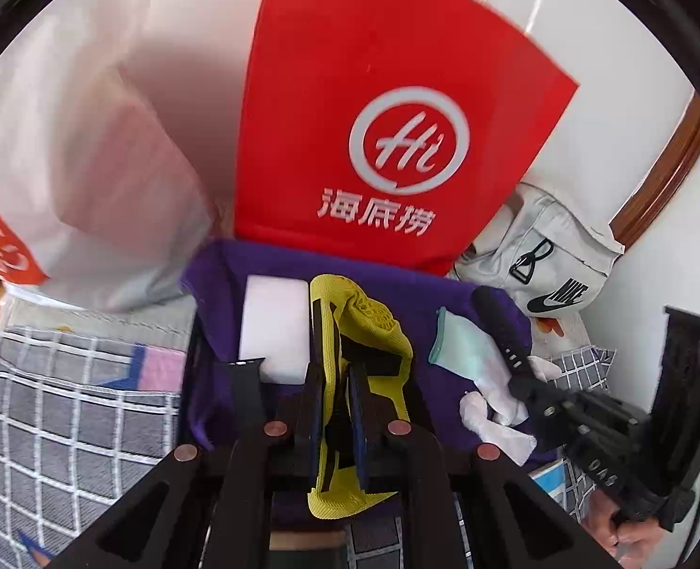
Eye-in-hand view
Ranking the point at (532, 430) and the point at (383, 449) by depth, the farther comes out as the point at (532, 430).
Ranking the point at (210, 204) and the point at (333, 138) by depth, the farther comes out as the point at (210, 204).
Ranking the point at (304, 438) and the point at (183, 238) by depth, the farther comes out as the point at (183, 238).
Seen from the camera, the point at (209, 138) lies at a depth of 242 mm.
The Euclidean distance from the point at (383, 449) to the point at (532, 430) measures 266 mm.
